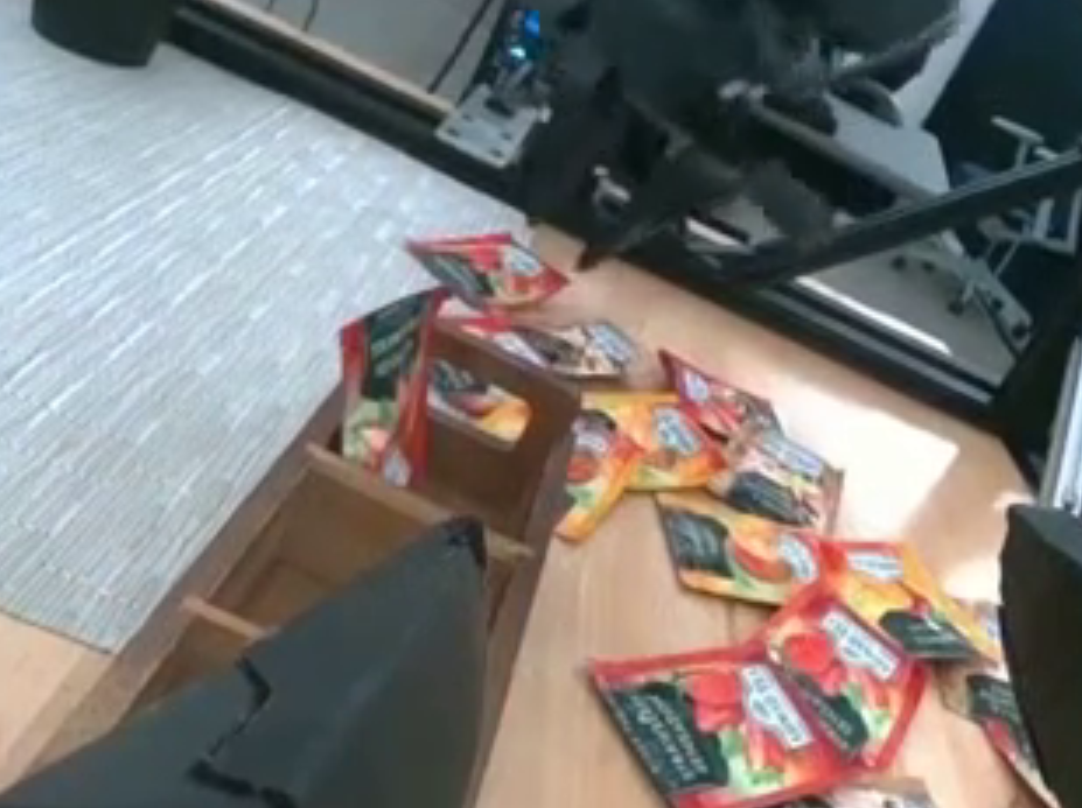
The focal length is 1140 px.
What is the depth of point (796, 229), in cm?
51.2
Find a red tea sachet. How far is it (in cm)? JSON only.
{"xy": [719, 732], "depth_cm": 36.2}
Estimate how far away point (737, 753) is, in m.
0.355
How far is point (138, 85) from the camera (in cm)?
62.8
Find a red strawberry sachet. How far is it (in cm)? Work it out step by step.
Position in the image: (852, 676)
Endpoints: (780, 608), (904, 732)
Size in the image = sqrt((904 - 780)**2 + (732 - 608)**2) = 175 px
Physical size ~ 6.4 cm
Distance from the camera = focal length * physical size / size in the image = 1140 * 6.4 / 175 = 41.7 cm
